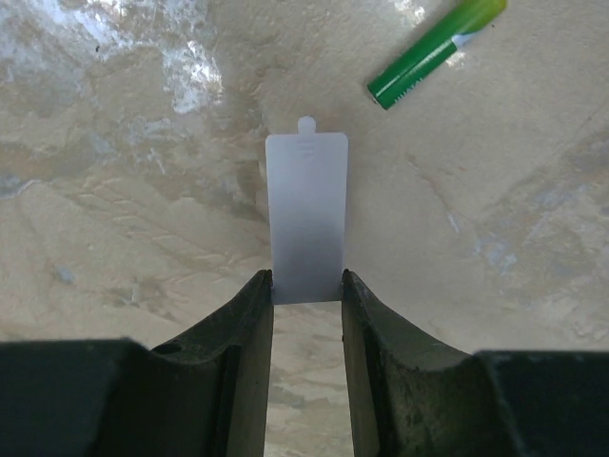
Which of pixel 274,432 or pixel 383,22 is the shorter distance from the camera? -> Pixel 383,22
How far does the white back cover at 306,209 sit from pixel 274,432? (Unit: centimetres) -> 19.5 centimetres
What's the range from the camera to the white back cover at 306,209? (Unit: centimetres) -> 11.9 centimetres
